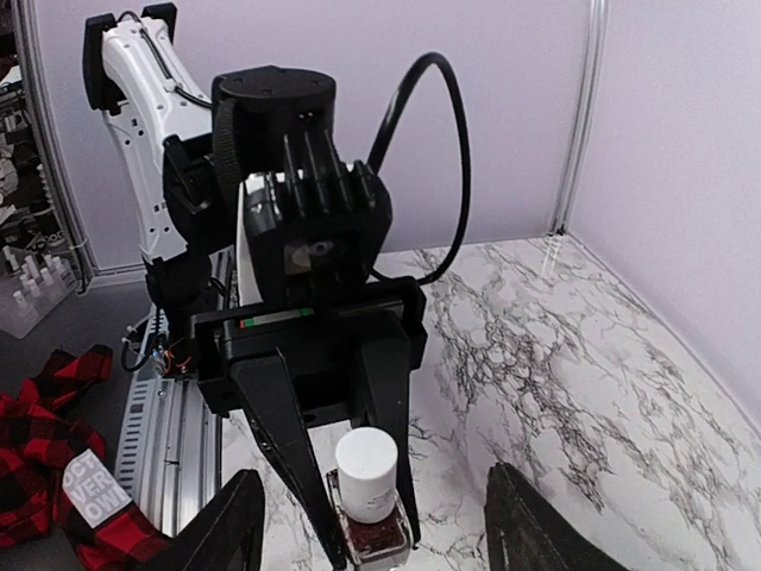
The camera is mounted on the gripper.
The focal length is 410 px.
Reaching the white cap at (365, 452) means the fingers travel 0.2 centimeters to the left, 0.7 centimeters up and 0.6 centimeters forward.
The off-center distance of the grey tag at (90, 487) from the gripper centerline is 26.5 centimeters to the left.
To be level with the grey tag at (90, 487), the gripper must still advance 11.8 centimeters.
To line up on the grey tag at (90, 487), the camera view shows the gripper should go down.
